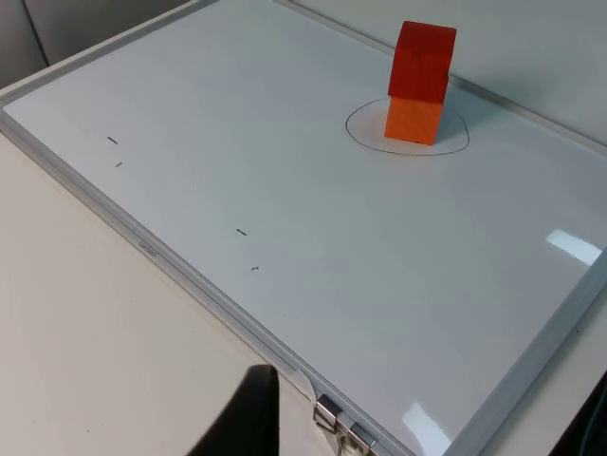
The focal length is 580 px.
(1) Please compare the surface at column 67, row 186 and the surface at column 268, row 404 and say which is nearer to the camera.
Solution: surface at column 268, row 404
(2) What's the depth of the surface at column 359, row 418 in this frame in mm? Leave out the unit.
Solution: 399
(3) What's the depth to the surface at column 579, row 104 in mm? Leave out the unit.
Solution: 630
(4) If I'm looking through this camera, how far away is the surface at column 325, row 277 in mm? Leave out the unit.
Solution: 476
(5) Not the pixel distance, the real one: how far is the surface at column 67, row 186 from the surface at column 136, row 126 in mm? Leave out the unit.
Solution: 99
